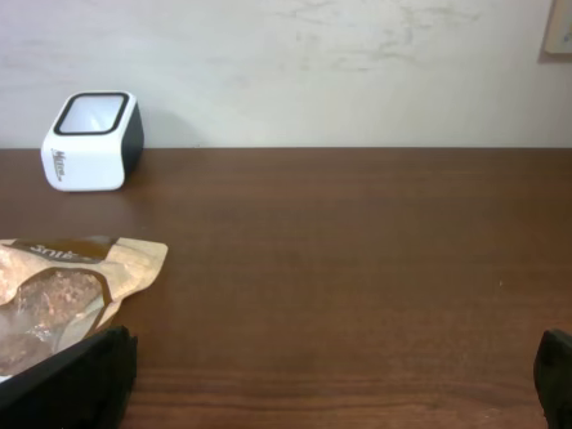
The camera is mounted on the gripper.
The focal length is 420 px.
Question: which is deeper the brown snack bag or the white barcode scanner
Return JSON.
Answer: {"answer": "white barcode scanner"}

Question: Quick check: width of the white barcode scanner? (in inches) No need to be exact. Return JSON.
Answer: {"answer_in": 5}

